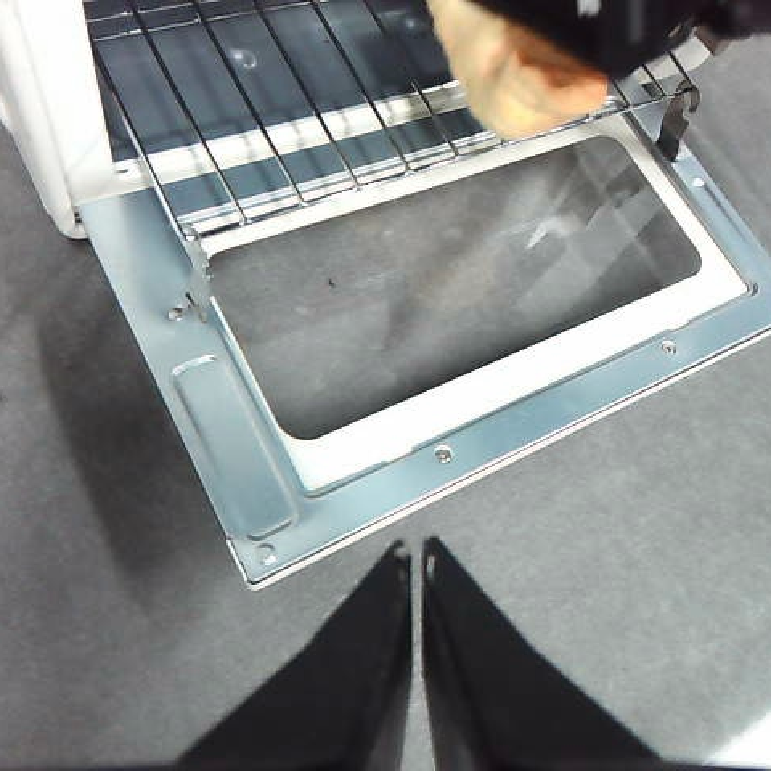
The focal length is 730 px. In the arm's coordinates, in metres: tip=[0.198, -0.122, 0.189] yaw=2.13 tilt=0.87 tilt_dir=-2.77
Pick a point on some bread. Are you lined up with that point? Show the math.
Bread: at (519, 73)
Going straight down, the gripper lands at: (327, 664)
Gap right in the picture ~ 0.045 m
Gap up in the picture ~ 0.182 m
Picture right, in the arm's axes = (cos(yaw), sin(yaw)) = (cos(2.13), sin(2.13)) = (-0.531, 0.848)
Picture up, in the arm's axes = (-sin(yaw), cos(yaw)) = (-0.848, -0.531)
Move = gap right * picture right + gap up * picture up = 0.045 * (-0.531, 0.848) + 0.182 * (-0.848, -0.531) = (-0.178, -0.058) m
Target = tip + move = (0.198, -0.122) + (-0.178, -0.058) = (0.020, -0.180) m
Length of the move = sqrt((-0.178)**2 + (-0.058)**2) = 0.187 m
Lined up (within 0.02 m)? 0.187 >= 0.02, so no
